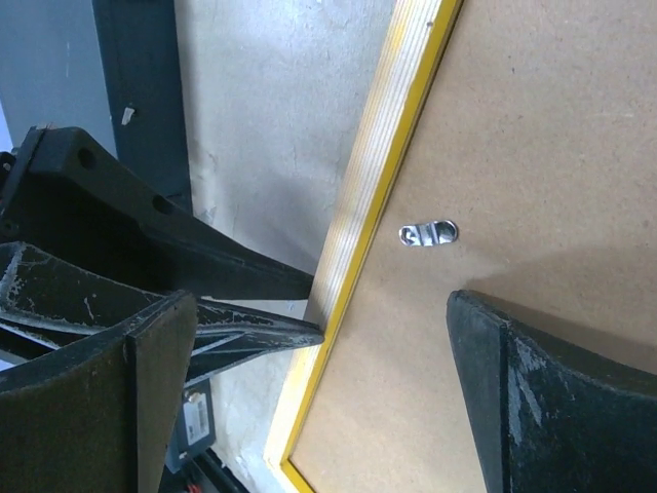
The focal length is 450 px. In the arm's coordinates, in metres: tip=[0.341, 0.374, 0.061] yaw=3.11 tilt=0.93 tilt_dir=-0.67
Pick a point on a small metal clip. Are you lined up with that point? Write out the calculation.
Small metal clip: at (431, 233)
Going straight down, the gripper lands at: (398, 265)
Gap right in the picture ≈ 0.014 m
Gap up in the picture ≈ 0.017 m
Picture right, in the arm's axes = (cos(yaw), sin(yaw)) = (cos(3.11), sin(3.11)) = (-1.000, 0.032)
Picture up, in the arm's axes = (-sin(yaw), cos(yaw)) = (-0.032, -1.000)
Move = gap right × picture right + gap up × picture up = 0.014 × (-1.000, 0.032) + 0.017 × (-0.032, -1.000) = (-0.015, -0.017) m
Goal = tip + move = (0.341, 0.374) + (-0.015, -0.017) = (0.326, 0.357) m
Distance to move = √((-0.015)² + (-0.017)²) = 0.023 m
Lined up (within 0.02 m)? 0.023 ≥ 0.02, so no
